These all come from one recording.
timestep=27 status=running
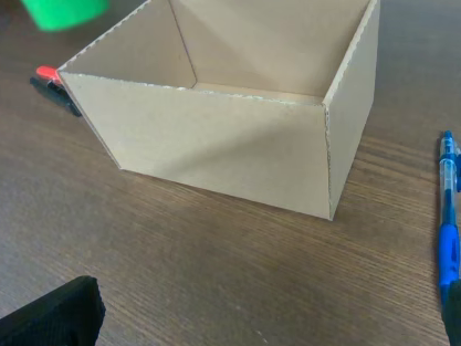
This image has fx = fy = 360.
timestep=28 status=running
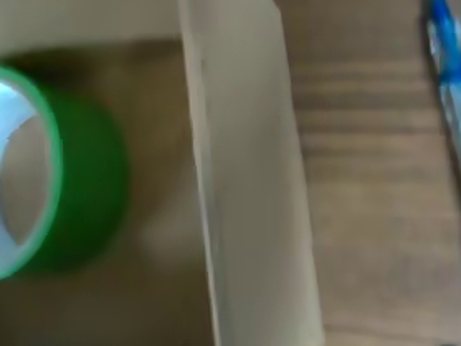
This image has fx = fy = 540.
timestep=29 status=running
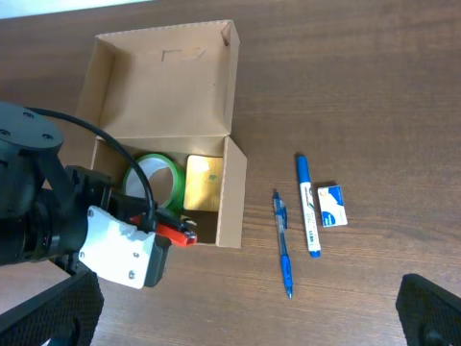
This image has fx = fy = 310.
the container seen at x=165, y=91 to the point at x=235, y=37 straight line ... 11.8 centimeters
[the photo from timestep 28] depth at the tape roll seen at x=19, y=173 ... 26.4 centimeters
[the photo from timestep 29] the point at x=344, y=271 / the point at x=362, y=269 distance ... 2.3 centimeters
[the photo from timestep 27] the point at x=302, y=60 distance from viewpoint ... 31.3 centimeters
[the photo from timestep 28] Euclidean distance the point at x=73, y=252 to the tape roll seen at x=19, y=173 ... 6.6 centimeters
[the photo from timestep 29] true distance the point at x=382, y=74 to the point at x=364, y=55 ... 4.1 centimeters
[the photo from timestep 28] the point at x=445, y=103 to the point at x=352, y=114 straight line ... 3.3 centimeters
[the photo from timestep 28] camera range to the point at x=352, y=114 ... 21.4 centimeters
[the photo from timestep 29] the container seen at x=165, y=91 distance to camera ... 42.7 centimeters
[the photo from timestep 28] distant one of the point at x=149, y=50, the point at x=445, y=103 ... The point at x=149, y=50
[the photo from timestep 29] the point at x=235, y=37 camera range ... 40.6 centimeters
